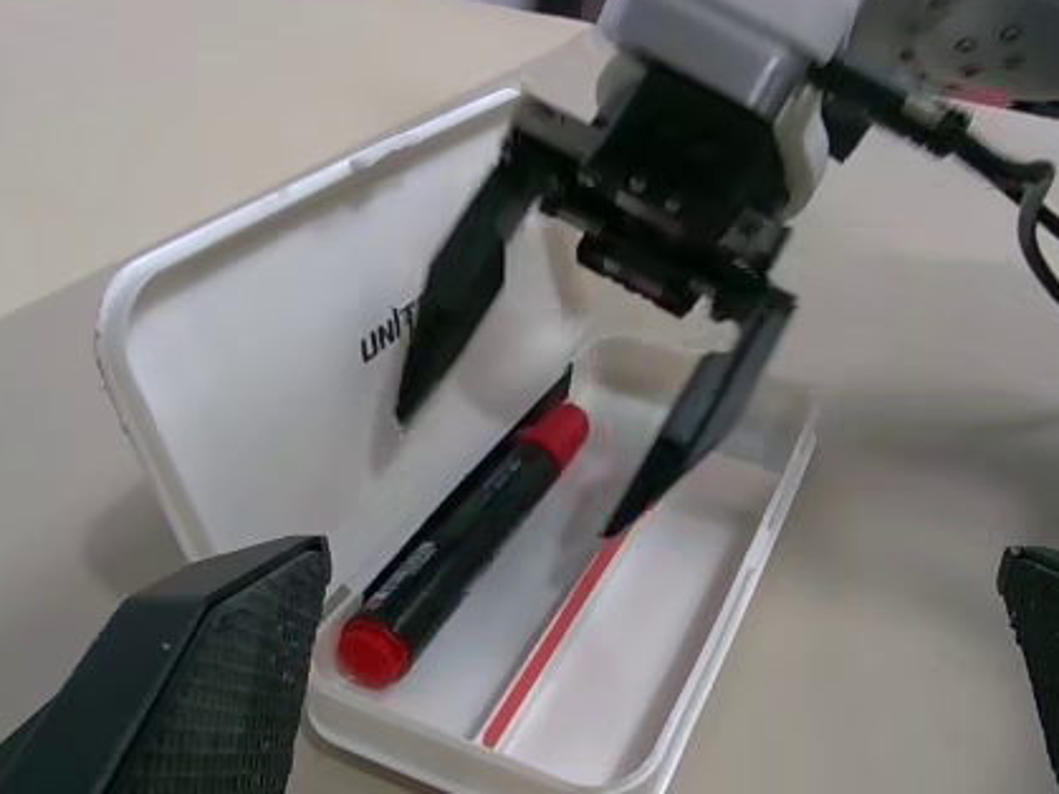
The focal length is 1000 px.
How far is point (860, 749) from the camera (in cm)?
24.6
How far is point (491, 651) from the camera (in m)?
0.261
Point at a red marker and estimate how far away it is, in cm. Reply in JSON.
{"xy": [441, 562], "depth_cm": 26.1}
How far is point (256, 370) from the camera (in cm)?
22.3
